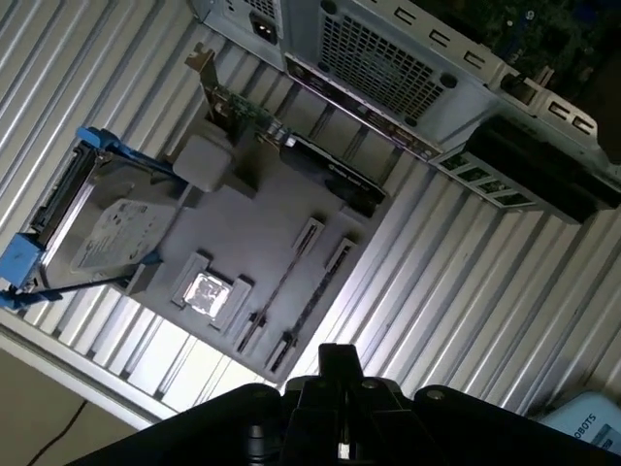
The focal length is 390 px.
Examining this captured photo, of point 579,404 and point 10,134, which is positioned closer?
point 579,404

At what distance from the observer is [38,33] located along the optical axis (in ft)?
1.223

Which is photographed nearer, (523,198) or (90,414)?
(523,198)

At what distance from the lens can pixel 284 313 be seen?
0.372 m

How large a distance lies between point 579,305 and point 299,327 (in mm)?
282

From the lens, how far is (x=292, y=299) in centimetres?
37.2

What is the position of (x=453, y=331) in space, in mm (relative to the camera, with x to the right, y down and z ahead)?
(142, 94, 381)

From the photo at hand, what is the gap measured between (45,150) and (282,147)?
25.2 centimetres

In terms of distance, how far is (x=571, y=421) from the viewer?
347 millimetres

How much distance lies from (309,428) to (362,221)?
29.3 cm

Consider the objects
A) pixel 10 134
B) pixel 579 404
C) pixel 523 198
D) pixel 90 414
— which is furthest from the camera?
pixel 90 414

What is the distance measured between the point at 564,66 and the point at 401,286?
0.260 meters

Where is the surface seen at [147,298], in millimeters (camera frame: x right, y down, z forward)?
(-159, 60, 371)

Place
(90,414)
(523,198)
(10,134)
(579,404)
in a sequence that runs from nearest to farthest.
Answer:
(523,198) → (579,404) → (10,134) → (90,414)

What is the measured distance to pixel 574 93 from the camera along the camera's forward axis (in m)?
0.361

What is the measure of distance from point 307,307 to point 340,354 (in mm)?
225

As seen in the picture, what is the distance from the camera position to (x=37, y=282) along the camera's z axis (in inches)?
9.15

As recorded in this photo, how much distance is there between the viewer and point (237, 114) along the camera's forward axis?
328 mm

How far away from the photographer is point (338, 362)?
0.466ft

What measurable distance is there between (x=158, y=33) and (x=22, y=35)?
0.133m

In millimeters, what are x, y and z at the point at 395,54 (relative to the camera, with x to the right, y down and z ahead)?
(51, -109, 229)

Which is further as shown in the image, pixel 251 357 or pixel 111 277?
pixel 251 357

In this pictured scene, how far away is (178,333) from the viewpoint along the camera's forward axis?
37.9 cm
